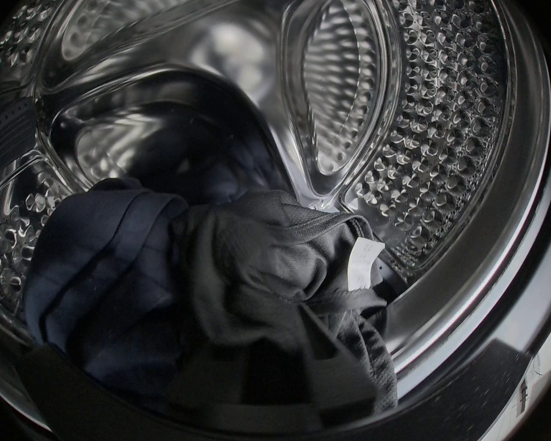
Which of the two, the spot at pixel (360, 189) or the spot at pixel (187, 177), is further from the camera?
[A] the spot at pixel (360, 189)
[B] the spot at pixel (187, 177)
A
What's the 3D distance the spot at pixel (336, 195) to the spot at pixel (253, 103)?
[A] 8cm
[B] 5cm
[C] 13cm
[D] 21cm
D
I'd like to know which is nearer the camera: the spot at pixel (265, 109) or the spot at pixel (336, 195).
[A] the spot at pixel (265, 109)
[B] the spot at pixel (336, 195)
A
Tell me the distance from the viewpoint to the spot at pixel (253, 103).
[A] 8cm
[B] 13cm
B
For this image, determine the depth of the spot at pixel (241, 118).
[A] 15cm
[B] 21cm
A
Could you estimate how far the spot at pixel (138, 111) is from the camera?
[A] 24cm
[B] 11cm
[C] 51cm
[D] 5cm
B
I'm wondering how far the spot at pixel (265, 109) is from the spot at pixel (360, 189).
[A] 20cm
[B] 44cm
A
